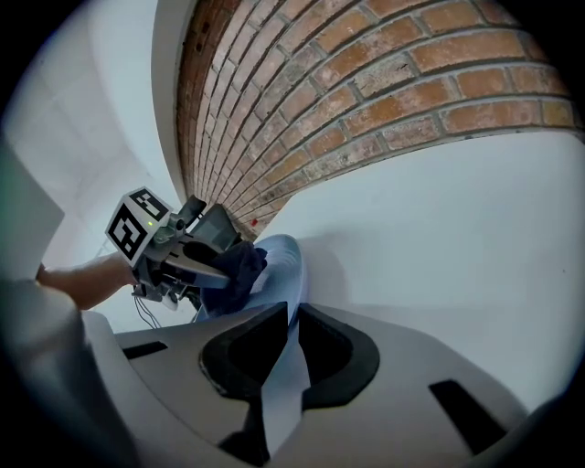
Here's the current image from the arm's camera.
[request] Estimate the distance from the camera to the cloth near 237,270. Measure in cm.
[reply] roughly 18.7 centimeters
[request] Give an estimate of the distance between the cloth near 237,270 and point 361,227. Measure in cm.
[reply] roughly 18.9 centimeters
[request] What is the direct line distance between point 175,238 and point 174,157 (cm)?
[reply] roughly 104.7 centimeters
[request] please estimate depth for point 174,157
Measure in cm.
[reply] roughly 73.2 centimeters
[request] What is the true 3D distance from point 313,110 to point 242,194 (cm)?
[reply] roughly 61.0 centimeters
